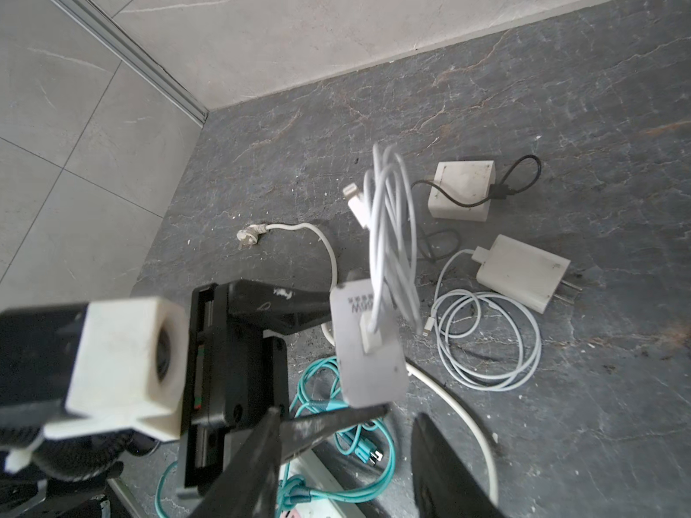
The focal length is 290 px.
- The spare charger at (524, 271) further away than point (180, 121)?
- No
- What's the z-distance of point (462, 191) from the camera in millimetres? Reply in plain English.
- About 296 millimetres.
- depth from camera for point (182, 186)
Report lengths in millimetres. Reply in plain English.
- Point (182, 186) sits about 692 millimetres away.
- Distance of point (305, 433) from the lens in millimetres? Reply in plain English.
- Looks like 142 millimetres.
